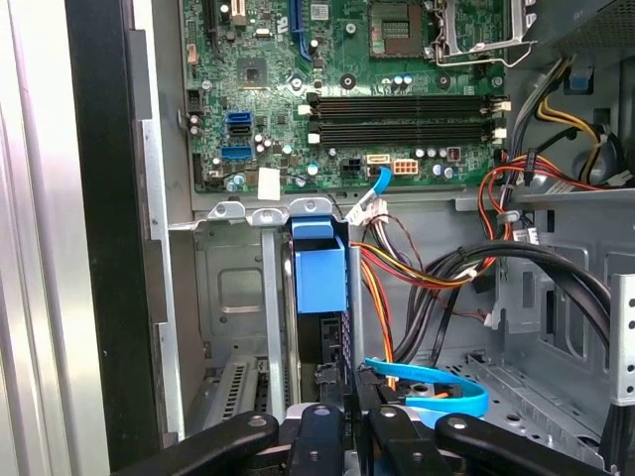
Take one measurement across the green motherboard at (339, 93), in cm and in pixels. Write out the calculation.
Real span: about 24.5 cm
Opposite edges: (186, 96), (503, 91)
Span in the image = sqrt((503 - 186)^2 + (96 - 91)^2) = 317 px
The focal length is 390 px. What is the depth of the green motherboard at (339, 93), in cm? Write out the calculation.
Distance = focal length * real span / span in the image = 390 * 24.5 / 317 = 30.1 cm
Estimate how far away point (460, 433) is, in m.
0.097
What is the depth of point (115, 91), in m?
0.137
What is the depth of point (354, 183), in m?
0.305
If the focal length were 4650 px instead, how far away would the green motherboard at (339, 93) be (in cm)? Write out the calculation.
Distance = focal length * real span / span in the image = 4650 * 24.5 / 317 = 359.4 cm
